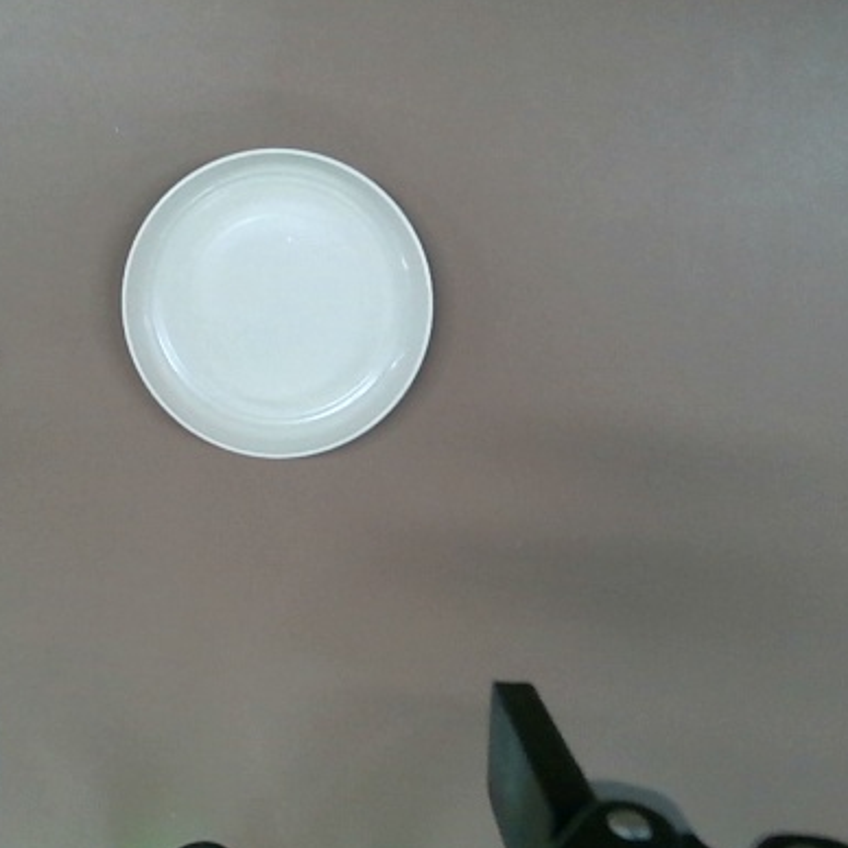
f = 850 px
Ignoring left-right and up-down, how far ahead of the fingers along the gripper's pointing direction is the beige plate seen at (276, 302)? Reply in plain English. To be level with the beige plate seen at (276, 302), the gripper must still advance 40.6 cm.
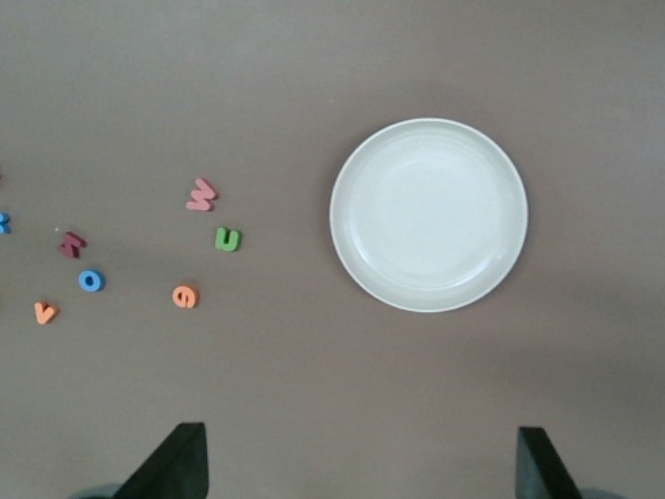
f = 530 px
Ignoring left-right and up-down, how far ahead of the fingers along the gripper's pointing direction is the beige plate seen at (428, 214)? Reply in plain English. To be level with the beige plate seen at (428, 214), the gripper must still advance 39.5 cm.
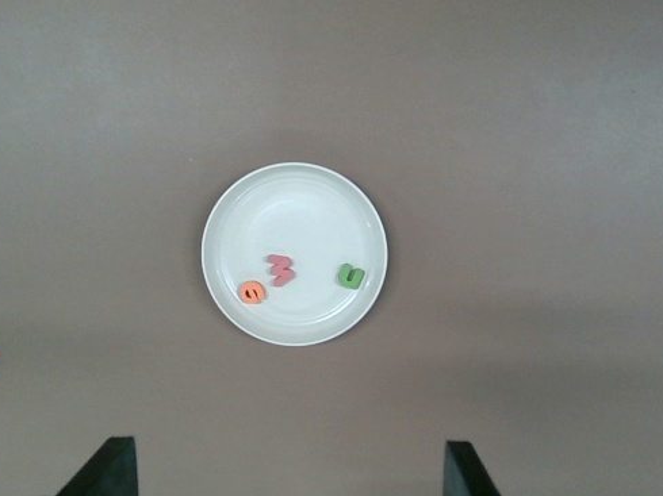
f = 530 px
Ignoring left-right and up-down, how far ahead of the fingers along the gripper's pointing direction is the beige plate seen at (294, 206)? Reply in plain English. To be level with the beige plate seen at (294, 206), the gripper must still advance 41.7 cm.
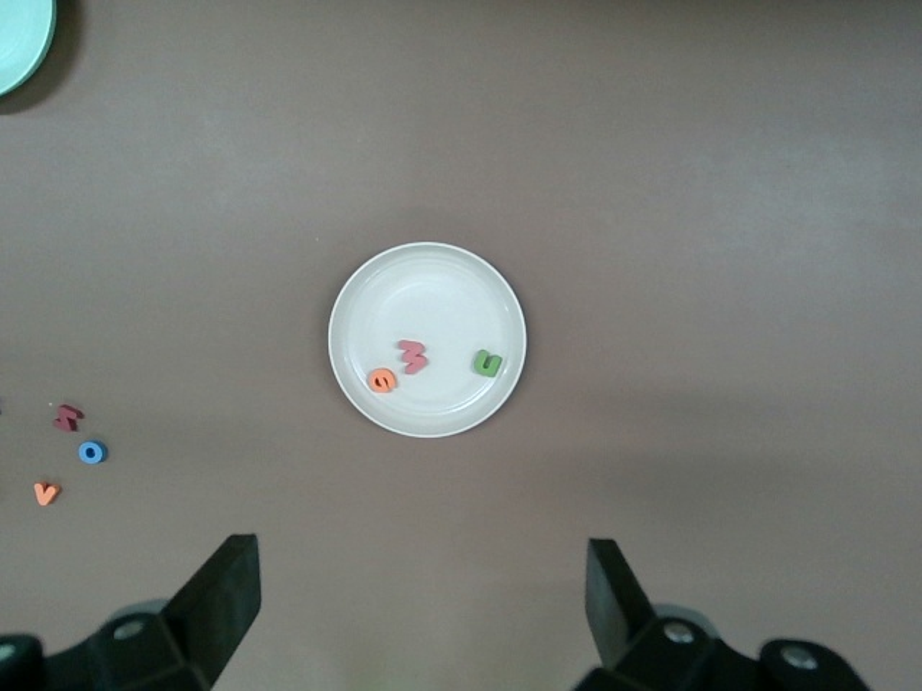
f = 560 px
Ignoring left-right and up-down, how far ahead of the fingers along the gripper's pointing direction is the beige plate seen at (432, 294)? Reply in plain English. To be level with the beige plate seen at (432, 294), the gripper must still advance 41.7 cm.
